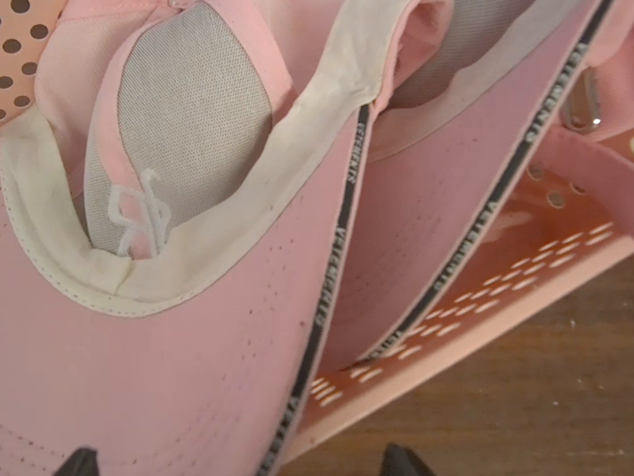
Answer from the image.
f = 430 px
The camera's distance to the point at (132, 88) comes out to 6.4 inches.
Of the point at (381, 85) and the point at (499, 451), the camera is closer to the point at (381, 85).
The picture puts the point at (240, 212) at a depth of 5.8 inches.
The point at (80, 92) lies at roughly 7.6 inches from the camera.
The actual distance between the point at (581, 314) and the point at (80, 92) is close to 10.4 inches.
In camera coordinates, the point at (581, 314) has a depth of 9.3 inches.
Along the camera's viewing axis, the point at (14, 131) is 7.3 inches out.
